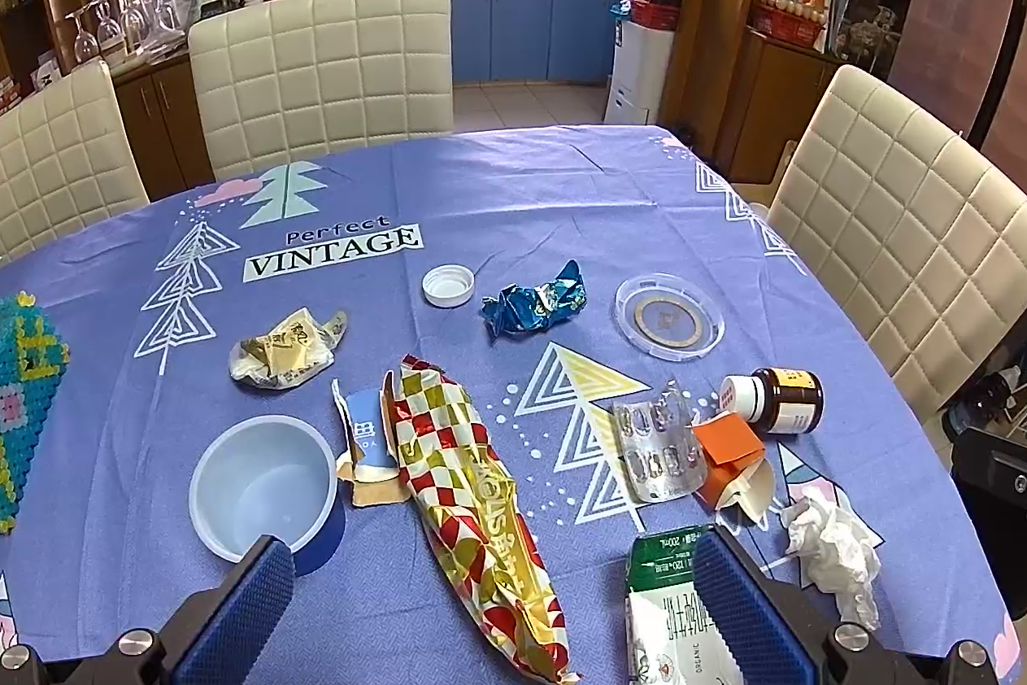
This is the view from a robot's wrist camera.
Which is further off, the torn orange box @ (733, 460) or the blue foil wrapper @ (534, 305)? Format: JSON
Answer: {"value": "blue foil wrapper"}
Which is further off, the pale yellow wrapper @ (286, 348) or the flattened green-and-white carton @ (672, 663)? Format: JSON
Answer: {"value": "pale yellow wrapper"}
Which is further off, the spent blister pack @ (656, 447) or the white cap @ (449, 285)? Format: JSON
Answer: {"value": "white cap"}
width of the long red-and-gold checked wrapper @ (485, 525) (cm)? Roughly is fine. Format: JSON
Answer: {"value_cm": 5}
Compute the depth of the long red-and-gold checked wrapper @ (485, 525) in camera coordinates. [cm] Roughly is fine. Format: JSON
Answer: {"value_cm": 26}
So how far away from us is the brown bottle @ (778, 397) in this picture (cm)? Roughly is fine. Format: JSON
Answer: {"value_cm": 29}
